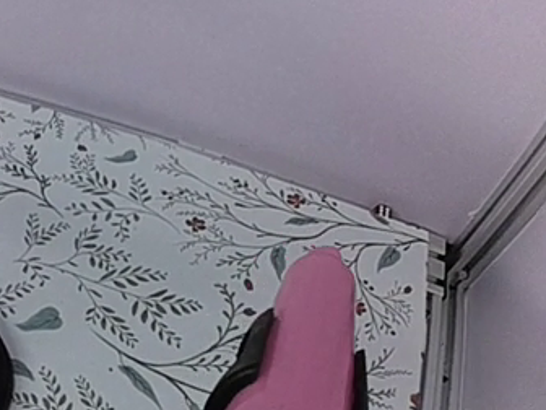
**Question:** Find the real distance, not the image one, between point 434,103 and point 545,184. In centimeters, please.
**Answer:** About 11.1cm.

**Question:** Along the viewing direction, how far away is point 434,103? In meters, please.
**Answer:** About 0.420m.

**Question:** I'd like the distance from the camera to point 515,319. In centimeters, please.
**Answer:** About 40.0cm.

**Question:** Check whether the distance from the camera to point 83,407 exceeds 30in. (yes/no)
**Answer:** No.

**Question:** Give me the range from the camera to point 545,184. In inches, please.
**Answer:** About 16.3in.

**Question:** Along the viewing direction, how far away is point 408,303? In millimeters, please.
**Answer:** About 435mm.

